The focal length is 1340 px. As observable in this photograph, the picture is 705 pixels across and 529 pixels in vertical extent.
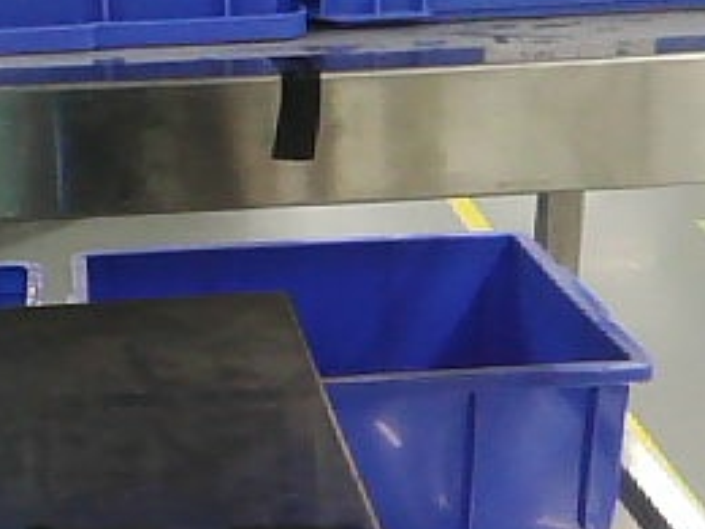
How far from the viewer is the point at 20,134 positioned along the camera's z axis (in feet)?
1.83

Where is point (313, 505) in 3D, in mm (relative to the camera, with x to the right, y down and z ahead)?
(-13, 79, 443)

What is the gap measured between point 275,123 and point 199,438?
0.16 metres

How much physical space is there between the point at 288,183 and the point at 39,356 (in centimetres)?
13.2

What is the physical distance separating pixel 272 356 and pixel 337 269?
2.602 feet

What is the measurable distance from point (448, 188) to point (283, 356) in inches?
4.61

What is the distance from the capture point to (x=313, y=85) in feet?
1.87

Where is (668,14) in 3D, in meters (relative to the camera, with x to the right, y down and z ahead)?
(0.174, -0.140, 0.778)

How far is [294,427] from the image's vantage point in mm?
495

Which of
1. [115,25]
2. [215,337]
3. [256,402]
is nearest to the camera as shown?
[256,402]

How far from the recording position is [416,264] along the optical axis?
4.476ft

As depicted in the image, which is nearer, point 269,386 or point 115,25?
point 269,386

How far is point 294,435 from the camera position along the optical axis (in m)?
0.49

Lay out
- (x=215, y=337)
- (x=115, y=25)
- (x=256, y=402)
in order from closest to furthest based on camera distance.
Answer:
(x=256, y=402)
(x=215, y=337)
(x=115, y=25)

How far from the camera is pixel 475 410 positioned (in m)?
1.12

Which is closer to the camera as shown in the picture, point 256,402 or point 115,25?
point 256,402

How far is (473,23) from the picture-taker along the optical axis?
76.5 cm

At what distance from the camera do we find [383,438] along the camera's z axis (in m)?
1.12

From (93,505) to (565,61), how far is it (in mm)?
293

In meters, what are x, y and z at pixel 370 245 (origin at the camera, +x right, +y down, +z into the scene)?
(0.017, -0.019, 1.349)

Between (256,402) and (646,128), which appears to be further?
(646,128)

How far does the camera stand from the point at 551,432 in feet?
3.72

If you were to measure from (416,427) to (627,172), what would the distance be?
0.53 meters
